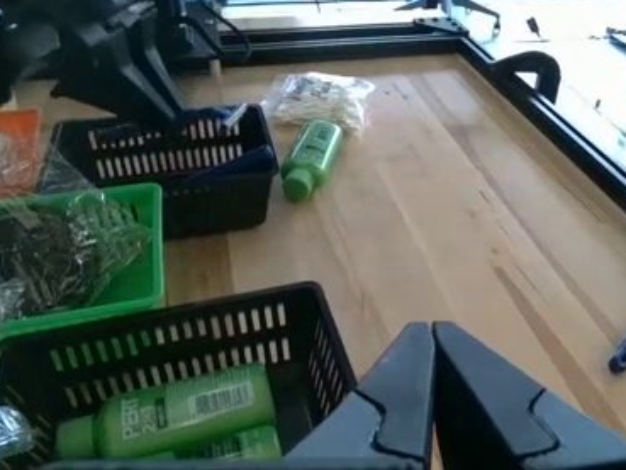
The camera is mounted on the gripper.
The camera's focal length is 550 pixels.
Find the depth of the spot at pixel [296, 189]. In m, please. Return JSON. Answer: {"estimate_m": 0.442}
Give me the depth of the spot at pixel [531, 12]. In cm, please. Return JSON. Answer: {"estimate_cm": 340.0}
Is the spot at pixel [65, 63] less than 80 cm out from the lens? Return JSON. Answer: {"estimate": true}
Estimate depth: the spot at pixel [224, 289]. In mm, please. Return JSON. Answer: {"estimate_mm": 376}
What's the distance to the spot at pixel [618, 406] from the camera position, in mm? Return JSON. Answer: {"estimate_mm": 286}
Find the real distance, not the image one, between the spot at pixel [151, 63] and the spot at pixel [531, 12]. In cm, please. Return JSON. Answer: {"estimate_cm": 362.2}
